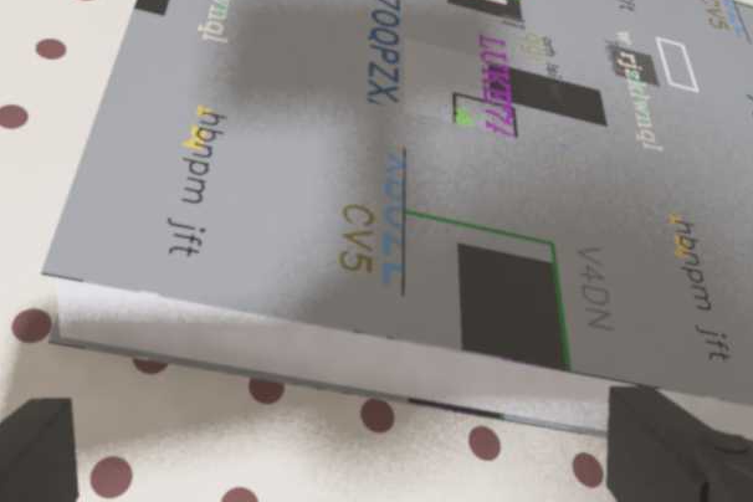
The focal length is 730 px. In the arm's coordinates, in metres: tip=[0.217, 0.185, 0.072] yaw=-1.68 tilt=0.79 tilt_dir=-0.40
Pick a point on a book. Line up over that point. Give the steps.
Book: at (465, 178)
Where the gripper would land if lowered vertically: (291, 496)
Error right in the image ≈ 0.034 m
Error up in the image ≈ 0.065 m
Image right, in the arm's axes = (cos(yaw), sin(yaw)) = (cos(-1.68), sin(-1.68)) = (-0.109, -0.994)
Image up, in the arm's axes = (-sin(yaw), cos(yaw)) = (0.994, -0.109)
Move = error right * image right + error up * image up = 0.034 * (-0.109, -0.994) + 0.065 * (0.994, -0.109) = (0.061, -0.041) m
Goal = tip + move = (0.217, 0.185) + (0.061, -0.041) = (0.278, 0.144) m
Length of the move = sqrt(0.061^2 + (-0.041)^2) = 0.073 m
Lined up before moving (within 0.02 m)? 0.073 >= 0.02, so no
